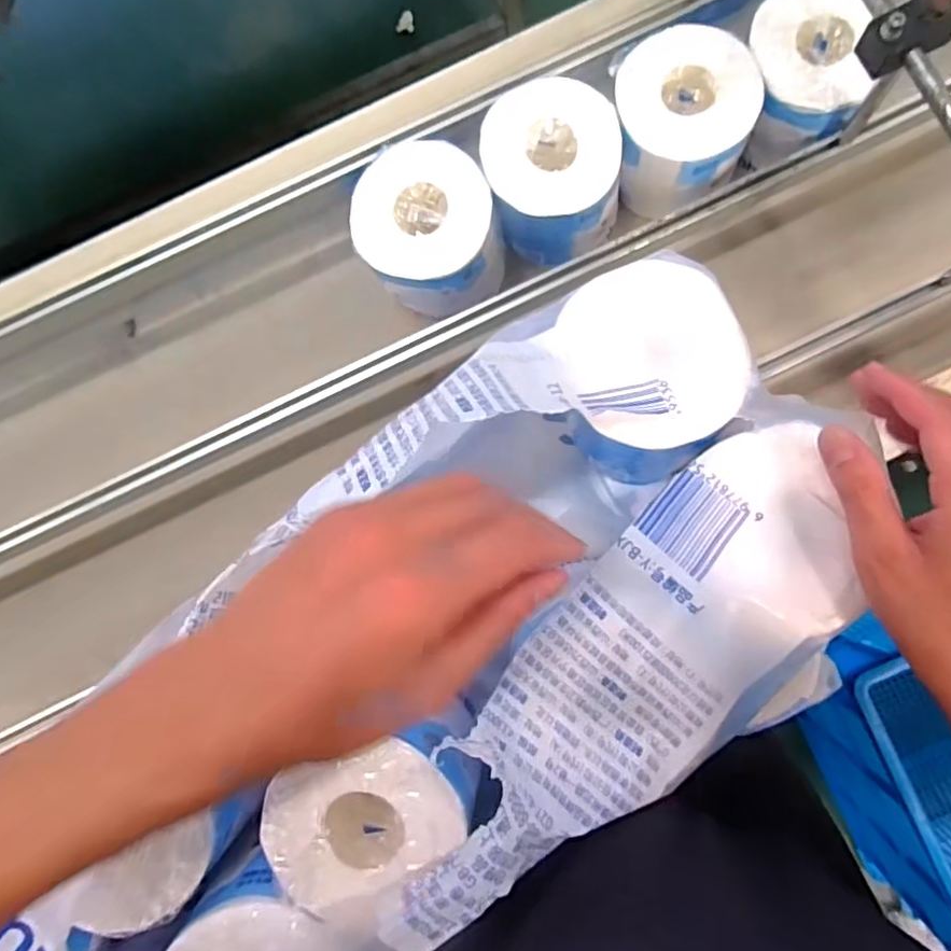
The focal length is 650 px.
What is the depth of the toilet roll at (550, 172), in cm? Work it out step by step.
Edges: (549, 77), (549, 268)
Real size: about 16.1 cm
Size in pixels = 268 - 77 = 191 px
Depth = focal length * real size / size in pixels = 650 * 16.1 / 191 = 54.8 cm
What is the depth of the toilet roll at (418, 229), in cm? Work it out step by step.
Edges: (428, 139), (428, 318)
Real size: about 15.2 cm
Size in pixels = 318 - 139 = 179 px
Depth = focal length * real size / size in pixels = 650 * 15.2 / 179 = 55.2 cm
